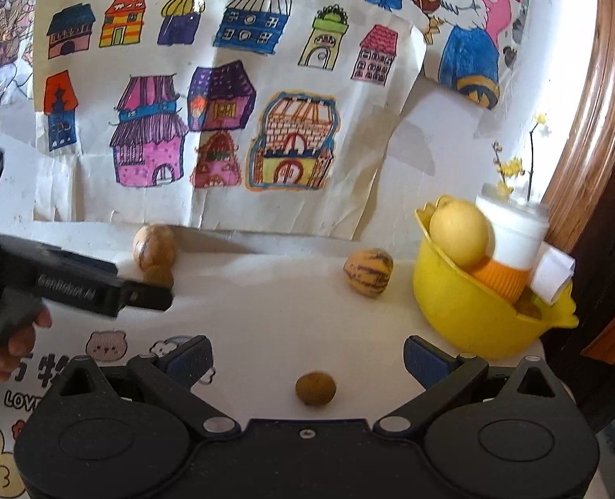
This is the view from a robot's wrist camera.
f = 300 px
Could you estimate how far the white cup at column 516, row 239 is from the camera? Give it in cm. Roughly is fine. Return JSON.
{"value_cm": 22}

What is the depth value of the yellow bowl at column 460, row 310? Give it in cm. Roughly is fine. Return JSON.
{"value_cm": 24}

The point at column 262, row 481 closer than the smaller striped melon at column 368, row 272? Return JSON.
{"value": true}

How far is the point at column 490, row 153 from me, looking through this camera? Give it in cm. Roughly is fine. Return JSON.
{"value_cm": 32}

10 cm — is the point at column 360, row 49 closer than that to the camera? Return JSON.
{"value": false}

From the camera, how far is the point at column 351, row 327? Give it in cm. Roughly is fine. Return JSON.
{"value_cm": 27}

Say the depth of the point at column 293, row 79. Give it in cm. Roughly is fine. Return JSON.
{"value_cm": 23}

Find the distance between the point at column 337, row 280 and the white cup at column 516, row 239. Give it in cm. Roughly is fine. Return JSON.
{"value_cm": 19}

